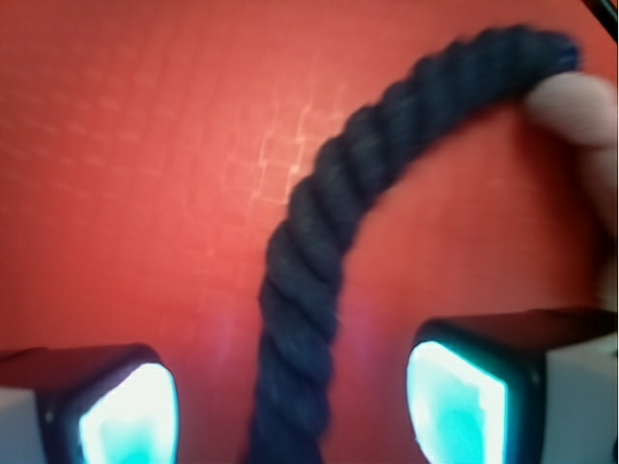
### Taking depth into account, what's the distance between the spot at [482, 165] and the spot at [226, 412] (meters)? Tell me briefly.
Just about 0.105 m.

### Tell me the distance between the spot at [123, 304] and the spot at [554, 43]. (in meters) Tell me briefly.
approx 0.151 m

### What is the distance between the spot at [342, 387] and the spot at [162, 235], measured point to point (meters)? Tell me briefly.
Estimated: 0.068 m.

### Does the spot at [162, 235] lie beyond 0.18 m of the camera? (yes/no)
no

